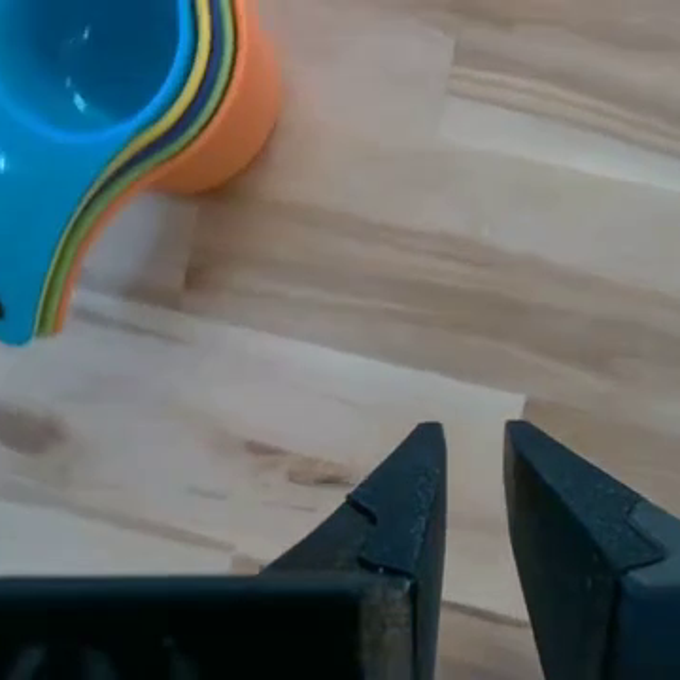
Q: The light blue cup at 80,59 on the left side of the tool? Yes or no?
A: Yes
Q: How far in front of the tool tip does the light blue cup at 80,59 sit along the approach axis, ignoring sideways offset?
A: Roughly 0.133m ahead of the tips.
